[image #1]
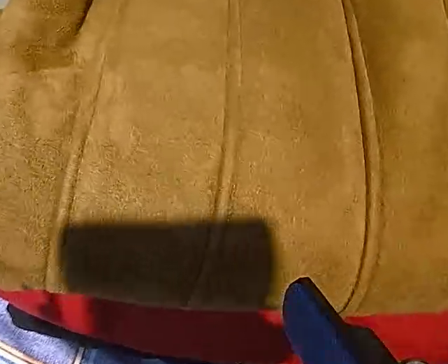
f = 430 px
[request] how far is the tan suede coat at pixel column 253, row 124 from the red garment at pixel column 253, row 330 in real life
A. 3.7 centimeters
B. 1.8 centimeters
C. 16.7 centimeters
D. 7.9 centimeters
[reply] C
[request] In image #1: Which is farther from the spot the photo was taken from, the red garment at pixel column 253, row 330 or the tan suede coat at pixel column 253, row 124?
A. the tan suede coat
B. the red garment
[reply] B
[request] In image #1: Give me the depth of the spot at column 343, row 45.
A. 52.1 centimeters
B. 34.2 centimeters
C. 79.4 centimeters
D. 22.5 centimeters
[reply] D
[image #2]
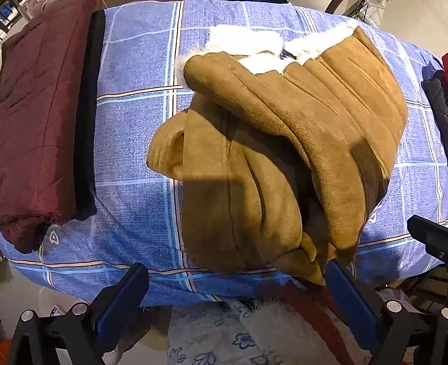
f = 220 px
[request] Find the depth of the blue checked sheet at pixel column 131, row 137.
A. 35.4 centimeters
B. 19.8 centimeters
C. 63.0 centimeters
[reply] A
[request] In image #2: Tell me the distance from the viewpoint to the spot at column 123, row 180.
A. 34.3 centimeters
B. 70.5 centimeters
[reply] A
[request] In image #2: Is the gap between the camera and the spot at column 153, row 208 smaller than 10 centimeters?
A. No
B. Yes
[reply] A
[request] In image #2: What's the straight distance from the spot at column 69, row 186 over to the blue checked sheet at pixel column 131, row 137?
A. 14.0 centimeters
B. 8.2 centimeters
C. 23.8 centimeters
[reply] A
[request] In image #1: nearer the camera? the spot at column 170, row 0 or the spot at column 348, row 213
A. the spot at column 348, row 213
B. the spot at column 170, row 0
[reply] A
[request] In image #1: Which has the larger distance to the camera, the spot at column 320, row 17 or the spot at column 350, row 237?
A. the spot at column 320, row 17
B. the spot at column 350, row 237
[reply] A
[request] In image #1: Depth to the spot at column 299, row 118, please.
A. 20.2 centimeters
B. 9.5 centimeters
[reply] A
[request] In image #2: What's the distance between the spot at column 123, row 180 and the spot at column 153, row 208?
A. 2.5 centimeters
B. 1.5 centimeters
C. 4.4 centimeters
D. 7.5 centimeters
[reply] D
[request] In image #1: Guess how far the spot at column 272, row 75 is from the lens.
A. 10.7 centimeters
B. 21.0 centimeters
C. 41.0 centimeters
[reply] B
